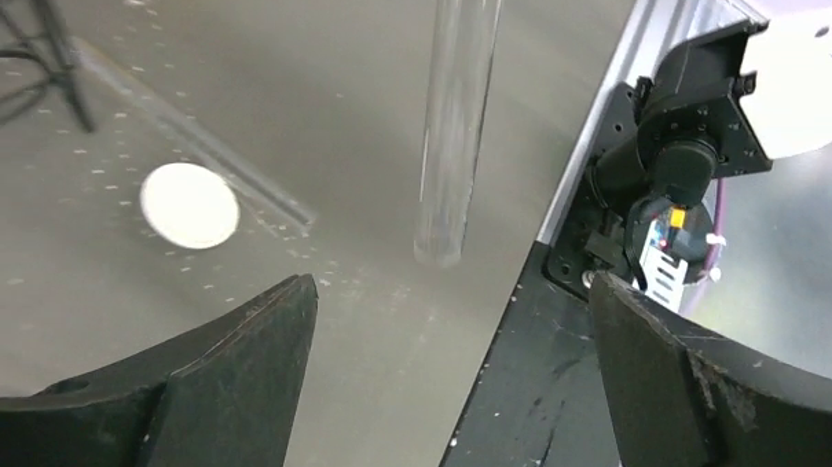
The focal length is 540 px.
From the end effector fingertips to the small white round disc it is 8.4 inches.
